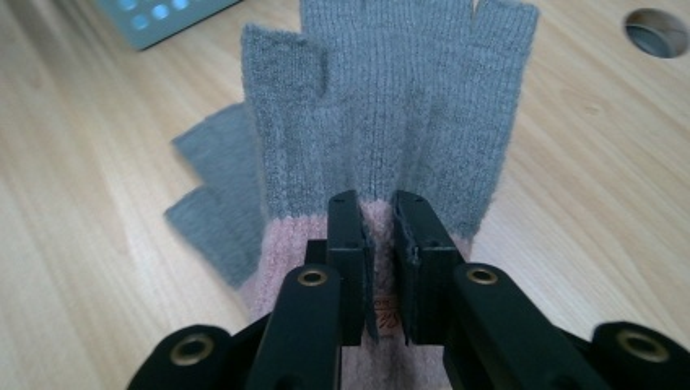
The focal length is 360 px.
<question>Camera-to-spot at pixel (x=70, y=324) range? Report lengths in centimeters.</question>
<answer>18.7</answer>
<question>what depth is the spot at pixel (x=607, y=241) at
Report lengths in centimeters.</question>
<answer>21.0</answer>
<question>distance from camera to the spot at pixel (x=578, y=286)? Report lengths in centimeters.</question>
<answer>20.0</answer>
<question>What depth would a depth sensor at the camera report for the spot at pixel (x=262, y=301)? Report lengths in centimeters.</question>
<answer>11.4</answer>
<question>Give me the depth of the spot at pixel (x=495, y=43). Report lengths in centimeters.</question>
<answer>15.0</answer>
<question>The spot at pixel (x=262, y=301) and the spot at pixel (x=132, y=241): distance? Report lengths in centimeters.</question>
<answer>13.2</answer>
